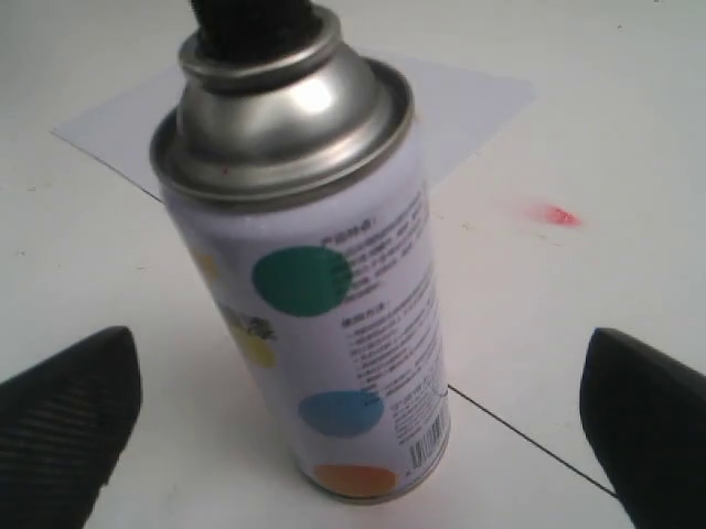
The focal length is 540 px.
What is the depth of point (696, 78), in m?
0.34
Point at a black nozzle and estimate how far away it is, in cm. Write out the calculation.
Pixel: (241, 32)
Edge pixels: (199, 32), (318, 32)
Size in the image = 318 − 199 = 119 px
True size ≈ 2.2 cm
Distance = focal length × true size / size in the image = 540 × 2.2 / 119 = 10.0 cm
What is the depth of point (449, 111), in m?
0.36
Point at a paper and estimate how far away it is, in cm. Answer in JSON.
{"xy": [464, 105], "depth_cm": 36.2}
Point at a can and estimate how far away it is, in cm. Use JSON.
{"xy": [288, 165], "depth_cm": 10.1}
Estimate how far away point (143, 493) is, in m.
0.20
